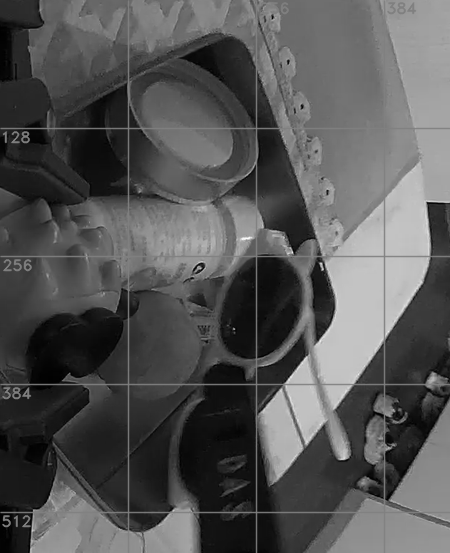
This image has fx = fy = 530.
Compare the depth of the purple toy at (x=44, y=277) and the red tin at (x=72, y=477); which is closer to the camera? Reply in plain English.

The purple toy is closer.

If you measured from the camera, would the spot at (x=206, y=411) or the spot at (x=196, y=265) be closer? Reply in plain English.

Going with the spot at (x=206, y=411).

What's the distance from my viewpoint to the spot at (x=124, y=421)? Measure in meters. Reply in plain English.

The depth is 0.289 metres.

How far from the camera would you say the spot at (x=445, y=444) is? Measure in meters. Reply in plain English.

I'd estimate 2.025 metres.

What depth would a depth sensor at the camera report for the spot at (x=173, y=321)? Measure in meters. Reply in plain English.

The depth is 0.246 metres.

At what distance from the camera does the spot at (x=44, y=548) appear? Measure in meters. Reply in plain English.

Maybe 0.266 metres.

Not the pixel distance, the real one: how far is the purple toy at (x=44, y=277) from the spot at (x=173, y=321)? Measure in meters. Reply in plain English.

Just about 0.119 metres.

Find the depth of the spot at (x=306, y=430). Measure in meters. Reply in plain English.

Maybe 0.437 metres.

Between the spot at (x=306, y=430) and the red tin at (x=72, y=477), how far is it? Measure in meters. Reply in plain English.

Estimated: 0.266 metres.

